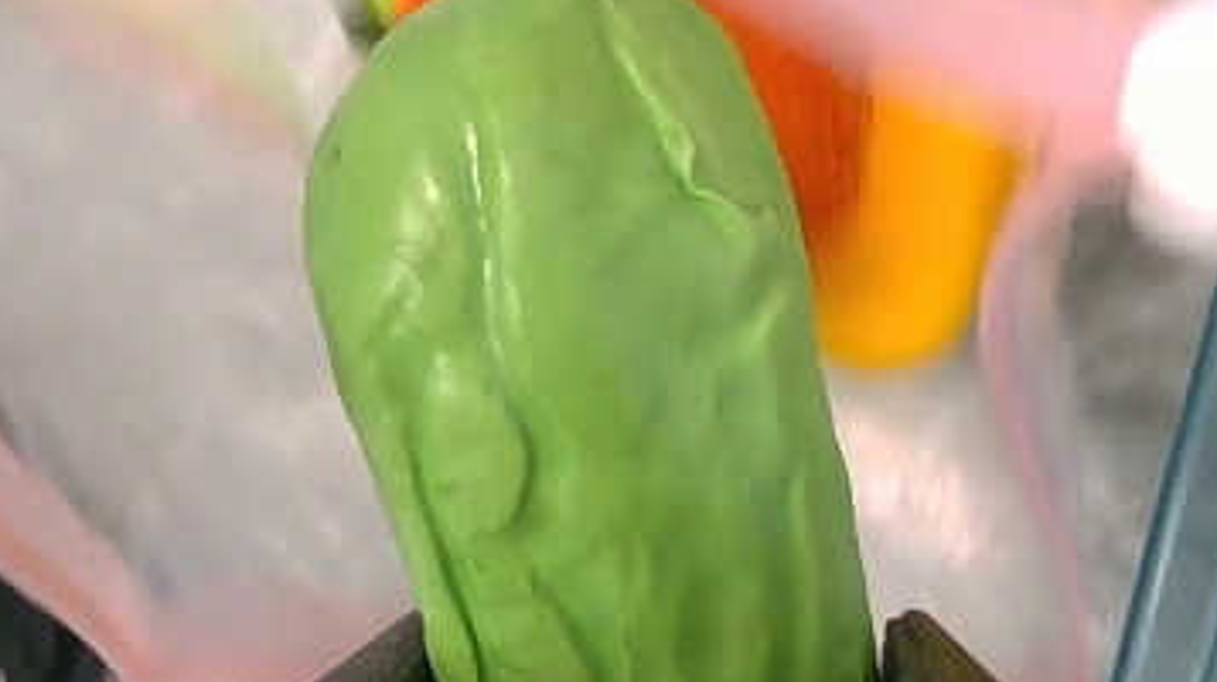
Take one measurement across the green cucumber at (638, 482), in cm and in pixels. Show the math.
Real span ≈ 3.8 cm
Edges: (400, 542), (833, 434)
Span in pixels = sqrt((833 - 400)^2 + (542 - 434)^2) = 446 px
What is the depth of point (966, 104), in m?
0.20
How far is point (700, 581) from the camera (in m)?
0.11
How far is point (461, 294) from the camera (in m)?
0.10
